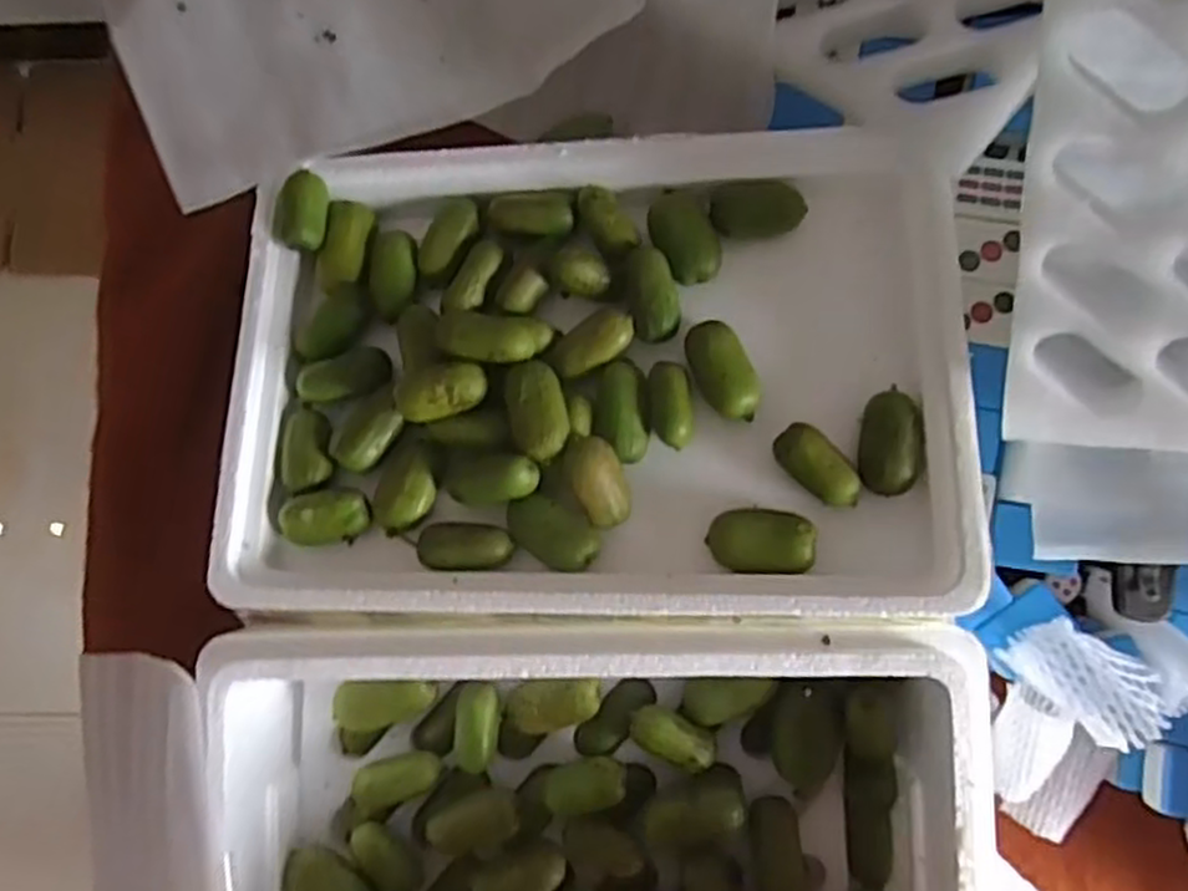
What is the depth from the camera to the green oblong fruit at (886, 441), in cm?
40.4
